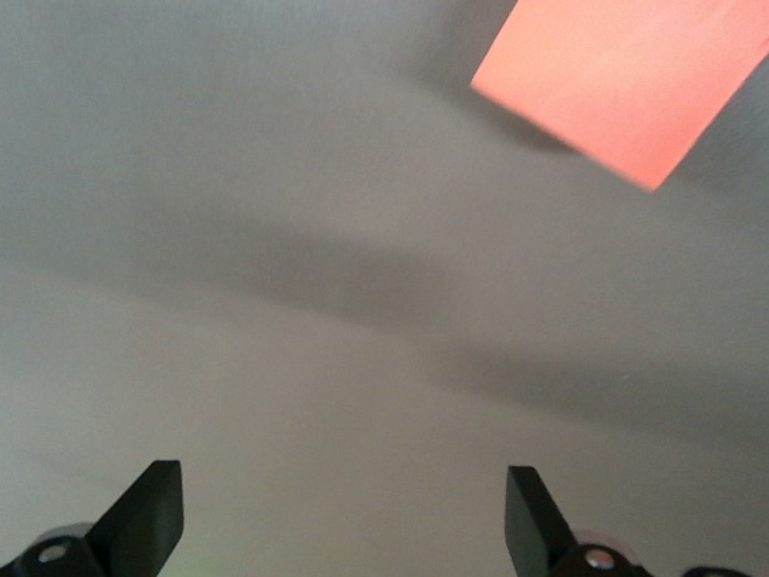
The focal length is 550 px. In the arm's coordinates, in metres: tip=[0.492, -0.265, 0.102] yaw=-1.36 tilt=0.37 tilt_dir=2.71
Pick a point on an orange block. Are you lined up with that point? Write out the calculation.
Orange block: pixel (628, 40)
Going straight down, the gripper lands at: (408, 332)
Offset right in the picture ≈ 0.070 m
Offset up in the picture ≈ 0.123 m
Picture right, in the arm's axes = (cos(yaw), sin(yaw)) = (cos(-1.36), sin(-1.36)) = (0.209, -0.978)
Picture up, in the arm's axes = (-sin(yaw), cos(yaw)) = (0.978, 0.209)
Move = offset right × picture right + offset up × picture up = 0.070 × (0.209, -0.978) + 0.123 × (0.978, 0.209) = (0.135, -0.043) m
Target = tip + move = (0.492, -0.265) + (0.135, -0.043) = (0.627, -0.308) m
Length of the move = √(0.135² + (-0.043)²) = 0.142 m
Lined up (within 0.02 m)? 0.142 ≥ 0.02, so no
